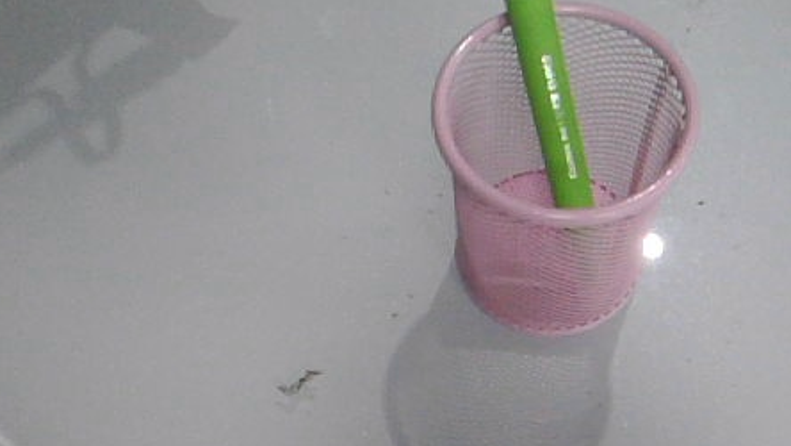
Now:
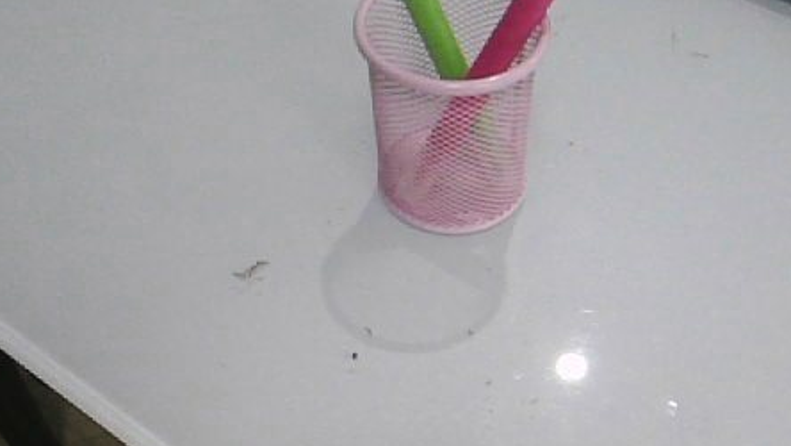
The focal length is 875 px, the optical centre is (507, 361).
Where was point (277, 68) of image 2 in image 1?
[333, 78]
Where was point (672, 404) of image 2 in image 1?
out of view
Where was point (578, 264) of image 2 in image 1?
[703, 385]
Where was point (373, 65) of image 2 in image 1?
[458, 178]
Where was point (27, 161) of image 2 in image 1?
[32, 211]
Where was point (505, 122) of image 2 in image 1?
[626, 235]
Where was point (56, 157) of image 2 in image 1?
[65, 207]
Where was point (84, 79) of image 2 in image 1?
[99, 90]
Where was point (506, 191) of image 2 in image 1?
[618, 290]
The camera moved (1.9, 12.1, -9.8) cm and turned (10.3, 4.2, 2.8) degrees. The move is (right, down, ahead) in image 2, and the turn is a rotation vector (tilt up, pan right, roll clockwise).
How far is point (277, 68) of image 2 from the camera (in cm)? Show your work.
In image 1: (333, 78)
Lens distortion: small
With the camera's turn undone = (333, 78) rotated by (-10.3, -4.2, -2.8) degrees = (264, 251)
Parallax in y = 251 − 68 = 183 px
Pixels from centre = 251 − 361 = -110 px
Depth = (focal length × move down − pixels from centre × move ahead) / parallax = (875 × 12.1 − (-110) × (-9.8)) / 183 = (10587.5 − 1078) / 183 = 9509.5 / 183 = 52.0 cm
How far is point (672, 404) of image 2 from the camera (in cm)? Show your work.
In image 1: out of view, so can't triangulate
Estimated depth ≈ 41.2 cm
